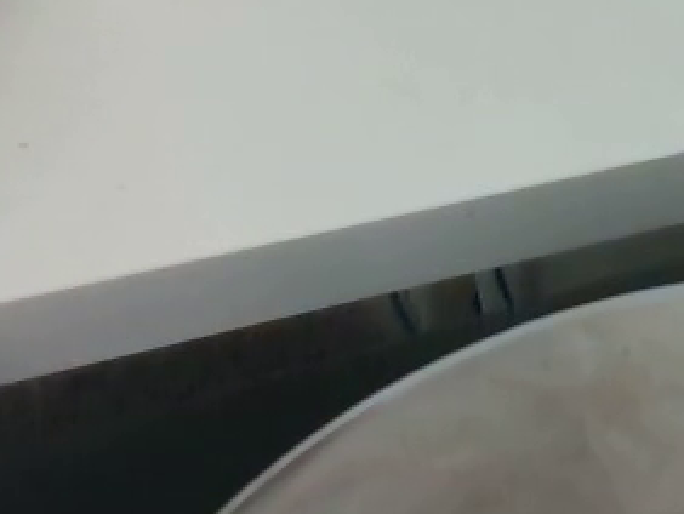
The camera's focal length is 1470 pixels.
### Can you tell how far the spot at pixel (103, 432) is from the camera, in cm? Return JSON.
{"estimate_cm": 41.8}

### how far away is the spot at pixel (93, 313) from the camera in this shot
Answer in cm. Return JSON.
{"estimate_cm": 46.0}

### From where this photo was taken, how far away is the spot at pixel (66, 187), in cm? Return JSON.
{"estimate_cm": 49.4}

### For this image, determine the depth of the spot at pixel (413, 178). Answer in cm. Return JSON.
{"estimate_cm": 48.3}

